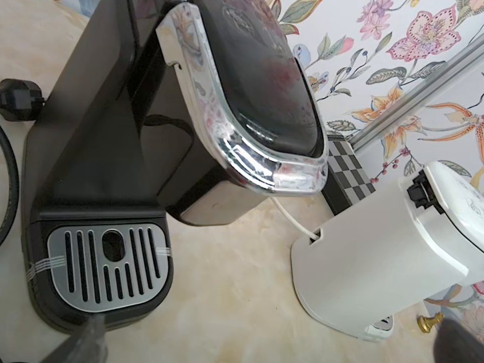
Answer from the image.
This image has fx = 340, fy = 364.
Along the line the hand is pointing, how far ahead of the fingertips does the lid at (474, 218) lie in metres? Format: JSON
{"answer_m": 0.228}

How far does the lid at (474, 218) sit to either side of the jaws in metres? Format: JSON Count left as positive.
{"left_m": -0.217}

